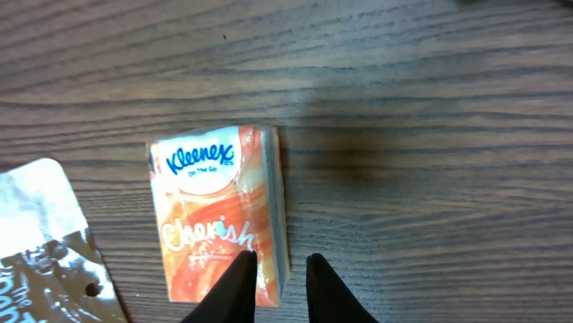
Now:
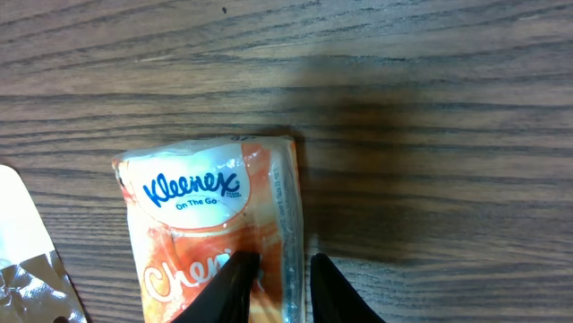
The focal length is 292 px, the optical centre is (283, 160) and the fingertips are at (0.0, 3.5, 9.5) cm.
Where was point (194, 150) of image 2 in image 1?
[204, 131]
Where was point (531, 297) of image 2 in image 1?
[452, 237]
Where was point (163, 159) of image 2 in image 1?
[182, 138]
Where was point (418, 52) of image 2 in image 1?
[360, 63]
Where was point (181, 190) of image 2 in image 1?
[193, 159]
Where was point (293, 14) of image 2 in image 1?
[273, 39]
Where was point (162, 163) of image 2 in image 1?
[181, 141]
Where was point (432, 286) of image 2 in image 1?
[384, 235]
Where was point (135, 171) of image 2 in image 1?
[161, 148]
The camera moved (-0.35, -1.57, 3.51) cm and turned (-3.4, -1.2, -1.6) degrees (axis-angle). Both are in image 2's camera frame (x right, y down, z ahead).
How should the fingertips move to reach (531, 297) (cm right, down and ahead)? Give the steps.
Same point in image 1: (452, 237)
Lens distortion: small
Corrected for the turn = (452, 237) rotated by (3.4, 1.2, 1.6) degrees = (456, 224)
Parallax in x = 456 - 531 = -75 px
Pixels from centre = 456 - 283 = 173 px
Depth = (focal length · move right - pixels from centre · move ahead) / parallax = (292 · (-0.35) - 173 · 3.51) / (-75) = (-102.2 - 607.23) / (-75) = -709.43 / (-75) = 9.5 cm
Right of the camera = (x - centre x) · depth / focal length = (531 - 283) · 9.5 / 292 = 8.1 cm
Down from the camera = (y - centre y) · depth / focal length = (297 - 160) · 9.5 / 292 = 4.5 cm
From the fingertips = (right, down, depth) - fingertips = (8.1, 4.5, 9.5) - (0.0, 3.5, 9.5) = (8.1, 1.0, 0.0) cm
Between the fingers? no
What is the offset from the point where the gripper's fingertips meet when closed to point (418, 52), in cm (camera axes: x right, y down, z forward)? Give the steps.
Same point in image 1: (360, 63)
Lens distortion: small
Corrected for the turn = (360, 63) rotated by (3.4, 1.2, 1.6) degrees = (371, 45)
Parallax in x = 371 - 418 = -47 px
Pixels from centre = 371 - 283 = 88 px
Depth = (focal length · move right - pixels from centre · move ahead) / parallax = (292 · (-0.35) - 88 · 3.51) / (-47) = (-102.2 - 308.88) / (-47) = -411.08 / (-47) = 8.7 cm
Right of the camera = (x - centre x) · depth / focal length = (418 - 283) · 8.7 / 292 = 4.0 cm
Down from the camera = (y - centre y) · depth / focal length = (52 - 160) · 8.7 / 292 = -3.2 cm
From the fingertips = (right, down, depth) - fingertips = (4.0, -3.2, 8.7) - (0.0, 3.5, 9.5) = (4.0, -6.7, -0.8) cm
Between the fingers? no
